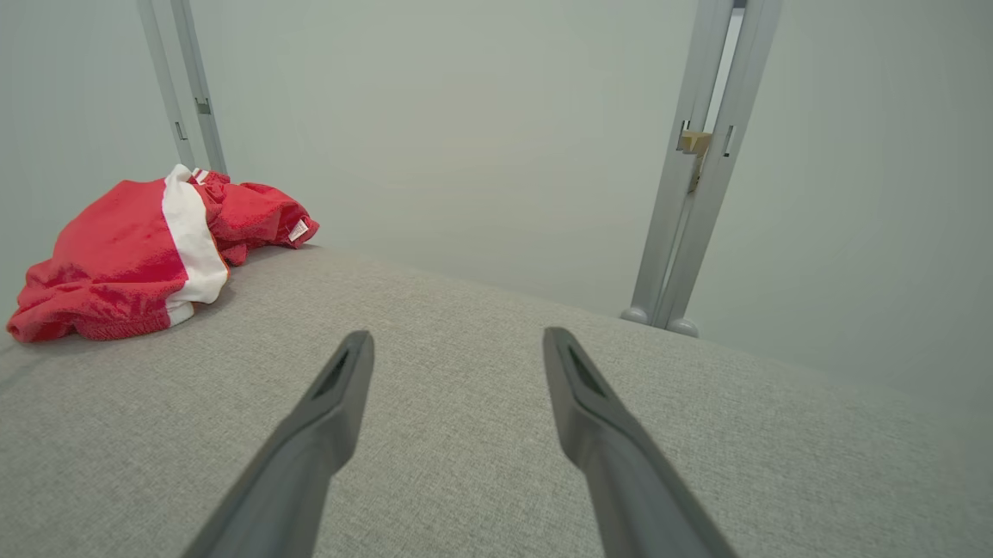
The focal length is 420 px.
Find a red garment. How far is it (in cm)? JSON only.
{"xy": [145, 248], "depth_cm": 35.1}
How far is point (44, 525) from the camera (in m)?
0.195
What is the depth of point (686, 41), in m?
0.484
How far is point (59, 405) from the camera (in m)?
0.267
